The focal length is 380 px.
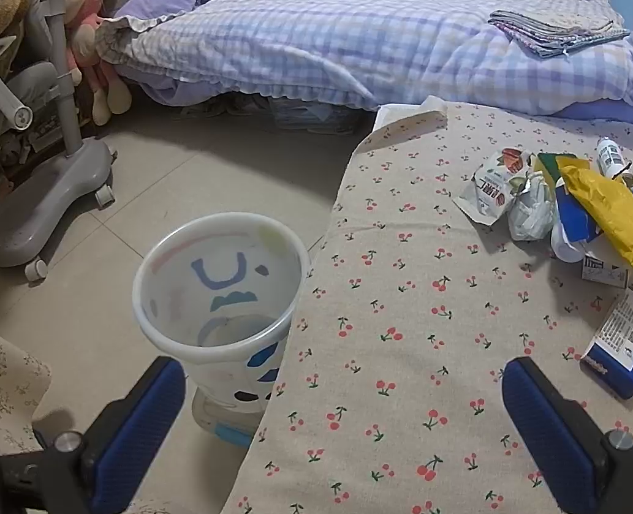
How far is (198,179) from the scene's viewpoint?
1.053 meters

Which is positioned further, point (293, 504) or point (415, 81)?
point (415, 81)

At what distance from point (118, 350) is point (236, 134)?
81.8cm

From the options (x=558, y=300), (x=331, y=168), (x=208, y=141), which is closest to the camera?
(x=558, y=300)

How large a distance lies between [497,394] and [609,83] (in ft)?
1.649

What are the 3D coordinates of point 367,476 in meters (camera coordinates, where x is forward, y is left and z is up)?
(0.210, -0.030, -0.141)

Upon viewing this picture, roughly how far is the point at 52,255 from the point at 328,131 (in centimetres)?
92.4

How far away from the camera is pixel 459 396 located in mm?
238

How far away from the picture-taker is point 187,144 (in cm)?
121.6

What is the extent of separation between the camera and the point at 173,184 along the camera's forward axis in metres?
1.051

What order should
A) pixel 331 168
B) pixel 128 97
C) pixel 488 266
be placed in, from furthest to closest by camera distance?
pixel 128 97
pixel 331 168
pixel 488 266

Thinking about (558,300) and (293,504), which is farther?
(558,300)

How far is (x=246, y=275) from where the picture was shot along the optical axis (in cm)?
49.4

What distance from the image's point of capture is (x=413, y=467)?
8.24 inches

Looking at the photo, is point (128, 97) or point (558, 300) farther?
point (128, 97)

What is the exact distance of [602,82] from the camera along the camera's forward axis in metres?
0.399

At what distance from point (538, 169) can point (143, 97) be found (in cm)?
157.8

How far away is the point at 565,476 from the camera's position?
6.1 centimetres

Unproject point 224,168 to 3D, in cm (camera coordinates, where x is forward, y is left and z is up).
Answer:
(107.7, 27.4, 26.2)

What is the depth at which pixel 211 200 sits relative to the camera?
97.6 cm

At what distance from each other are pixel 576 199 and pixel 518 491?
229mm

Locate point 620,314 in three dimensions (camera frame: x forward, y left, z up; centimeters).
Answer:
(23.1, -24.6, -4.8)

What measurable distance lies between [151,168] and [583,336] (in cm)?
122.8
